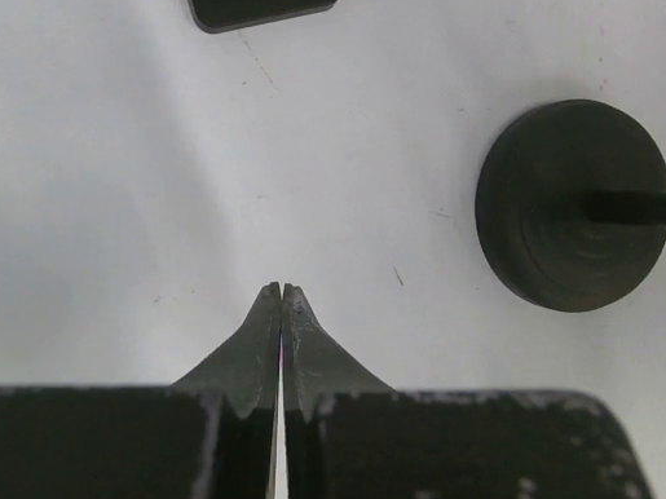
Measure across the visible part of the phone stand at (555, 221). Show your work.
True span ≈ 11.1 cm
Edge pixels: (498, 278), (647, 132)
Span in pixels = √((647 - 498)² + (278 - 132)²) = 209 px
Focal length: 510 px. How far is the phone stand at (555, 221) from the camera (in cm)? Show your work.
Distance from the camera = focal length · true span / span in pixels = 510 · 11.1 / 209 = 27.1 cm
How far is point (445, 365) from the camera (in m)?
0.261
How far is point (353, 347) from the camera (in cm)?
24.9
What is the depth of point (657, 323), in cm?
29.1
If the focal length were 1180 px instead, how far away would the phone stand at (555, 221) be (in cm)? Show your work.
Distance from the camera = focal length · true span / span in pixels = 1180 · 11.1 / 209 = 62.7 cm
